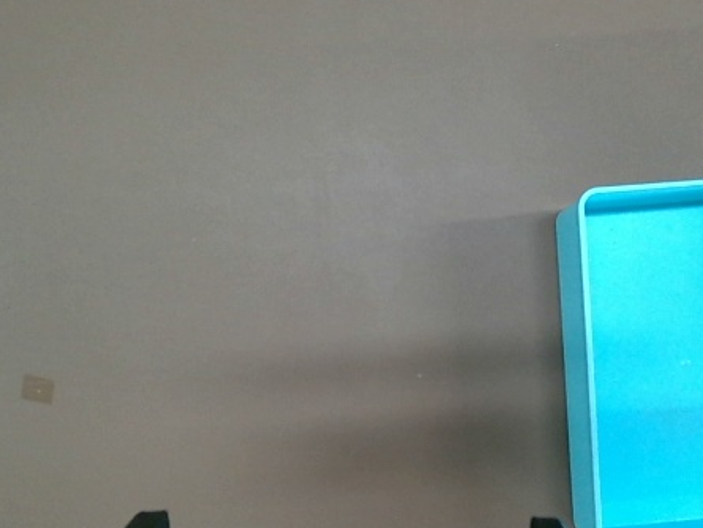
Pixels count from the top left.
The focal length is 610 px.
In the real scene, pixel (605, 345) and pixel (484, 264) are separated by 13.4 centimeters, point to point.
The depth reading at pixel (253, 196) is 56.5 centimeters.
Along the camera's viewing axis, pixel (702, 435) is 53.3 centimeters out.
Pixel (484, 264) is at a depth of 55.0 centimeters.
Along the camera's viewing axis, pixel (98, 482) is 57.7 centimeters out.
